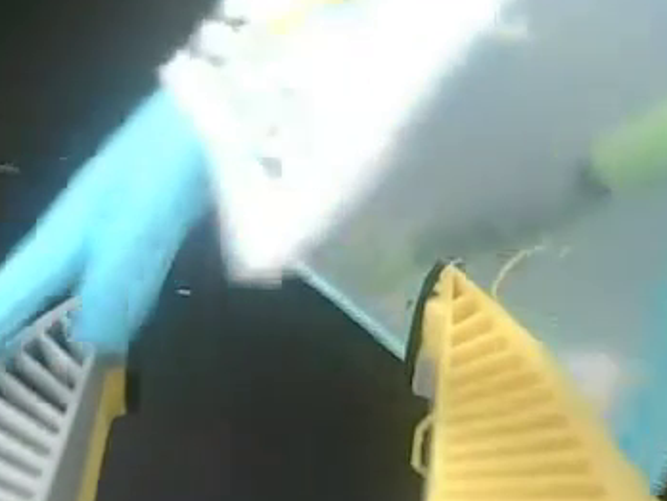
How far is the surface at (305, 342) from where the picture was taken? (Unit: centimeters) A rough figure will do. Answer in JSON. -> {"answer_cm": 30}
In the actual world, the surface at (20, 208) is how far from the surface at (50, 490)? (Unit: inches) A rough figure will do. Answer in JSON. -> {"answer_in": 10}
